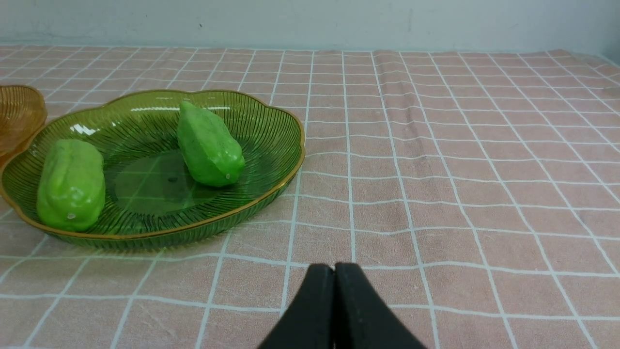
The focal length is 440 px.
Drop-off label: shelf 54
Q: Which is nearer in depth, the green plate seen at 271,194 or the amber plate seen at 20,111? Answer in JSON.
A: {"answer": "green plate"}
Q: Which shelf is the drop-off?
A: Shelf 54
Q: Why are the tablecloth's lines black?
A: They're pale, not black.
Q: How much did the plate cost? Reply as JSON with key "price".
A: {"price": "can't tell from the photo"}
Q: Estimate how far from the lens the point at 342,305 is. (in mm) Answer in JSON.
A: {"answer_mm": 95}
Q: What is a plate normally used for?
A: A plate is normally used for holding or serving food.
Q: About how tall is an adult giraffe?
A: An adult giraffe is usually about 4.3 to 5.5 metres tall.
